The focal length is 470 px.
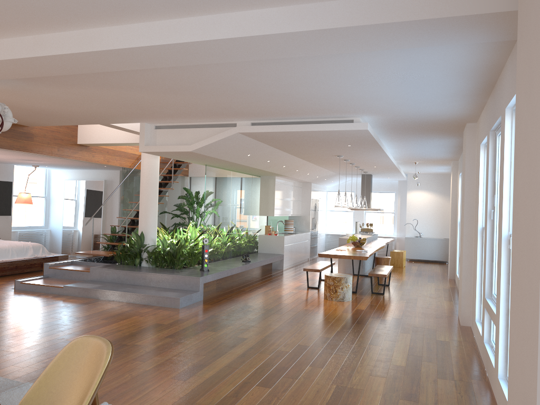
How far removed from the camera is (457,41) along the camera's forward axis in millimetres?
3093

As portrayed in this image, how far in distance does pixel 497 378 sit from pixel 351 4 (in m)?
3.04

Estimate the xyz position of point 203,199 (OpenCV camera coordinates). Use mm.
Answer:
(-1623, -84, 11471)

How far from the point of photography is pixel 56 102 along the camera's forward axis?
5821 mm

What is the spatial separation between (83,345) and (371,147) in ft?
19.7

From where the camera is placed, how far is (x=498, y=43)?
131 inches

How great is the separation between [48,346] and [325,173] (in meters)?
9.08

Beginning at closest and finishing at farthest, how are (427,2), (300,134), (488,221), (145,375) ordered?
1. (427,2)
2. (145,375)
3. (488,221)
4. (300,134)

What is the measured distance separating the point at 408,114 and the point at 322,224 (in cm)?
960

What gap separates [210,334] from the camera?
542 cm

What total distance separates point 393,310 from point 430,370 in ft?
8.83

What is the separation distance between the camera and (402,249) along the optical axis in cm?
1526

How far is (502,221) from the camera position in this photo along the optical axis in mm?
3694

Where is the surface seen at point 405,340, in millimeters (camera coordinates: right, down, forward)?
(1570, 1600, 5406)

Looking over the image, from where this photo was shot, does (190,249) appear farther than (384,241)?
No

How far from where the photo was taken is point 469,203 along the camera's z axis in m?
6.24

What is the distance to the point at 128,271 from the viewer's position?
25.2 feet

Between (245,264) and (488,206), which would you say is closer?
(488,206)

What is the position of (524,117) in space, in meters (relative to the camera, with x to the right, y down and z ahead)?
(1.20, -0.40, 2.19)

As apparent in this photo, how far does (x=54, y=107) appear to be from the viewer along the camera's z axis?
20.2ft

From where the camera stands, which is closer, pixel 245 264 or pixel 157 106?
pixel 157 106

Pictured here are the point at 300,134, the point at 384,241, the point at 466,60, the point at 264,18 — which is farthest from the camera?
the point at 384,241

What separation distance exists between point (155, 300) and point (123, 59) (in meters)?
4.05
